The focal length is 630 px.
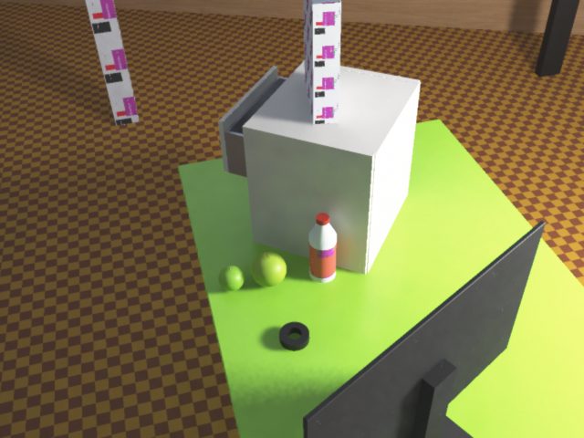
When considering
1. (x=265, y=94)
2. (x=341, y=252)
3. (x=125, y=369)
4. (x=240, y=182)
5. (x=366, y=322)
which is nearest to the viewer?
(x=366, y=322)

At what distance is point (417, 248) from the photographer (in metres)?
1.592

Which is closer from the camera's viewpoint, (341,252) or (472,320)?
(472,320)

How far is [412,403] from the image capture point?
1.005m

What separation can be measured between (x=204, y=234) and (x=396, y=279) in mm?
510

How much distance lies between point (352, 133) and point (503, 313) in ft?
1.638

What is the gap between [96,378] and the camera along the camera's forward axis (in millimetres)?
2165

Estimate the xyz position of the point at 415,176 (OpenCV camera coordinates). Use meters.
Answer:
(0.357, -0.122, 1.820)

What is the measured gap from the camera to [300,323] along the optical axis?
139.5 centimetres

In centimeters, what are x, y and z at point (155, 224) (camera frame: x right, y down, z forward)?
(-59.8, 2.6, 276.6)

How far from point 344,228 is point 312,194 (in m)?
0.110

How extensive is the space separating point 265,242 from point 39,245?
1.471 metres

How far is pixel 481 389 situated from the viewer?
4.187 ft

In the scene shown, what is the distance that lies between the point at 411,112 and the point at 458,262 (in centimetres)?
38.4

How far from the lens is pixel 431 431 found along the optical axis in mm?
1054

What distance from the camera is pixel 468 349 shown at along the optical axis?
1.067 meters

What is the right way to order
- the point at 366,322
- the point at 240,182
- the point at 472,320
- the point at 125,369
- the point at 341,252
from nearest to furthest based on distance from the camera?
the point at 472,320, the point at 366,322, the point at 341,252, the point at 240,182, the point at 125,369

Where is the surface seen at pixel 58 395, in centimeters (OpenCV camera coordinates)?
(-78.2, 59.2, 211.6)

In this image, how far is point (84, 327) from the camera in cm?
233.8

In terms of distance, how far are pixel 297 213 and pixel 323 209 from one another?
2.87 inches

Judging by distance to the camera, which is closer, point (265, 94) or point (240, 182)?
point (265, 94)

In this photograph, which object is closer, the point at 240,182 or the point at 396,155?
the point at 396,155

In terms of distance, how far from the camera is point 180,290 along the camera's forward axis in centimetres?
246.4
